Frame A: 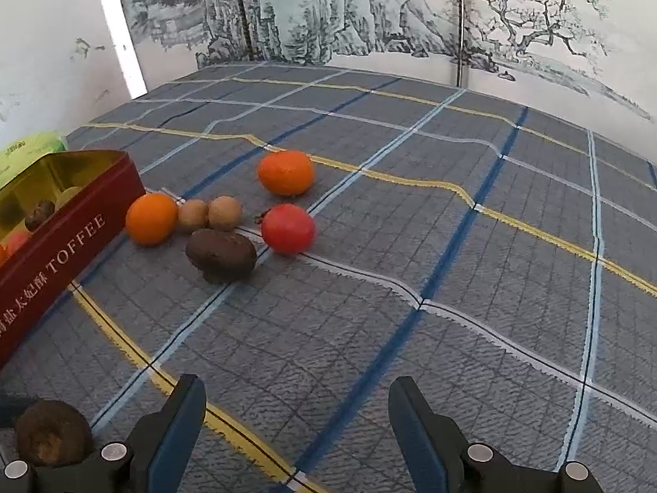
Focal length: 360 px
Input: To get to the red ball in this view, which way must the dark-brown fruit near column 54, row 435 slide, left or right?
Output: right
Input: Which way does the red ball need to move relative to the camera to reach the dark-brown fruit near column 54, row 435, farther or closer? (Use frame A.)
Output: closer
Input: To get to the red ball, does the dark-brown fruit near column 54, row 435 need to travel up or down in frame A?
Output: up
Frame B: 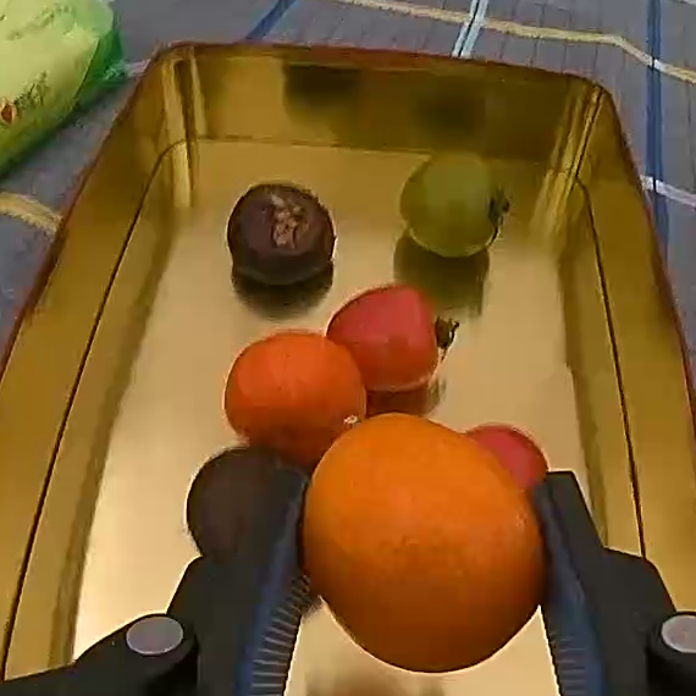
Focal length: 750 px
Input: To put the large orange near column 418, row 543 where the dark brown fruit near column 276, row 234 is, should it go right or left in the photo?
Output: left
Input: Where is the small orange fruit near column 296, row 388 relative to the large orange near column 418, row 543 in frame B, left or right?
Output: left
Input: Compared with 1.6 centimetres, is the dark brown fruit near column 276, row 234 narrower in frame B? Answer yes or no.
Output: no
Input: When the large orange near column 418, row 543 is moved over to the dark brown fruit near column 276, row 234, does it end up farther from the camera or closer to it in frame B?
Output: farther
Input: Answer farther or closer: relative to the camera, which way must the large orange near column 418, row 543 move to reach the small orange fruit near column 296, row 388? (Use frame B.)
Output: farther
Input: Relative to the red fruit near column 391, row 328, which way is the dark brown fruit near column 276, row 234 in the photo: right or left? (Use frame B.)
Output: left
